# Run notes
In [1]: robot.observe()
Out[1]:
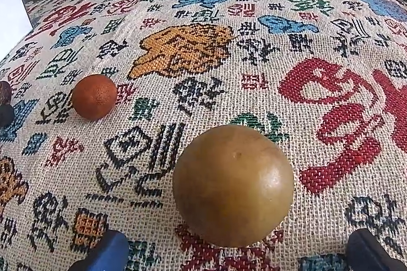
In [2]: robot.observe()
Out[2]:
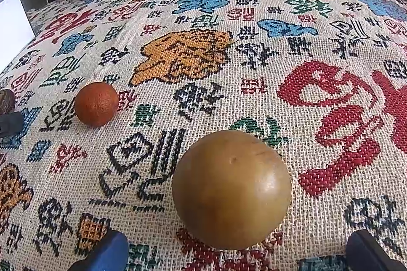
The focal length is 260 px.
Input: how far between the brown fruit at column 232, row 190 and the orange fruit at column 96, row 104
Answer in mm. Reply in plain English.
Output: A straight line from the brown fruit at column 232, row 190 to the orange fruit at column 96, row 104 would be 116mm long.
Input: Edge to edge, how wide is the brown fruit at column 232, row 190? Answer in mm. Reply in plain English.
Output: Side to side, the width of the brown fruit at column 232, row 190 is about 45mm.
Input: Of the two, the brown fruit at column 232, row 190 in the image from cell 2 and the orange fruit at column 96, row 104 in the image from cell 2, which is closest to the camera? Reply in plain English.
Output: When the brown fruit at column 232, row 190 in the image from cell 2 and the orange fruit at column 96, row 104 in the image from cell 2 are compared by distance to the camera, the closer is the brown fruit.
